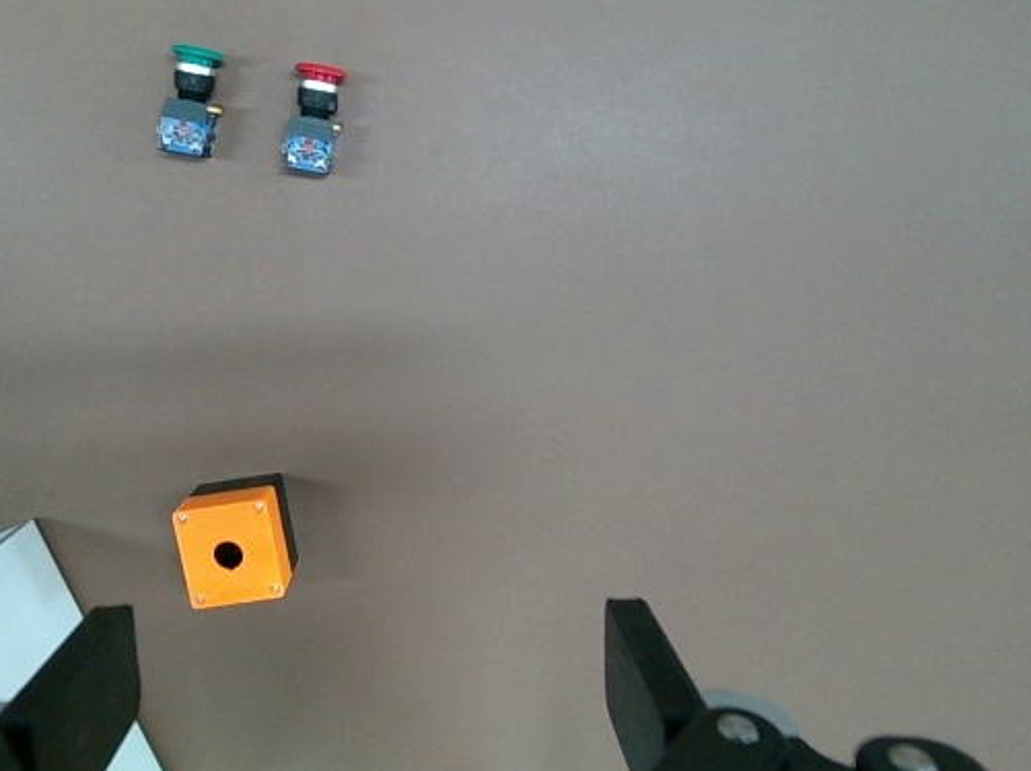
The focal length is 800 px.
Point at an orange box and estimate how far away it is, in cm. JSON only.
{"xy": [235, 527], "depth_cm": 58.9}
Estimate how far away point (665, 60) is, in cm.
59.7
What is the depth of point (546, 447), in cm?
64.1
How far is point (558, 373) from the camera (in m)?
0.632
